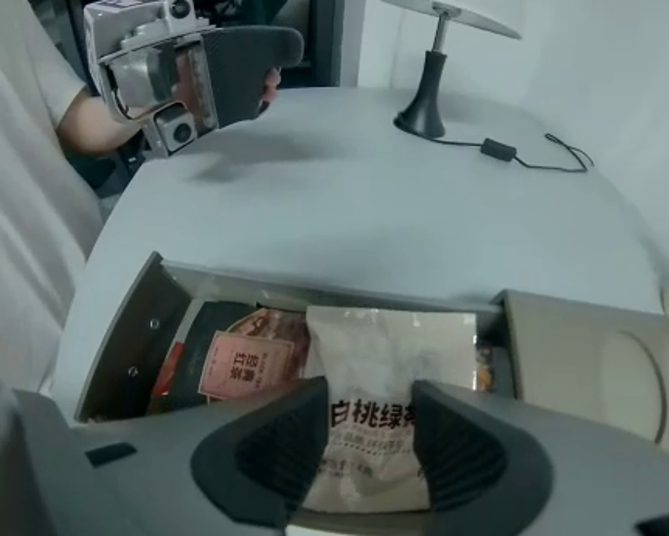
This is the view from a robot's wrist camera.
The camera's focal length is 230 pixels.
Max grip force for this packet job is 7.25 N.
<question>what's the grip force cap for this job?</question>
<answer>The grip force cap is 7.25 N.</answer>
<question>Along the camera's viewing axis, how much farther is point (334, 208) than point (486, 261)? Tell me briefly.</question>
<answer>Approximately 1.7 in.</answer>
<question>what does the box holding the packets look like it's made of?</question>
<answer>It looks like it's made of rigid plastic.</answer>
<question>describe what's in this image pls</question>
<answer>A gripper's dark jaws are around a pale packet with Chinese text above an open box of other packets on a white table, with a lamp and a person holding another gripper device behind.</answer>
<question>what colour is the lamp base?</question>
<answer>The lamp base is black.</answer>
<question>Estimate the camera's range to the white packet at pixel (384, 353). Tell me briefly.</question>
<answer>4.1 in, roughly.</answer>
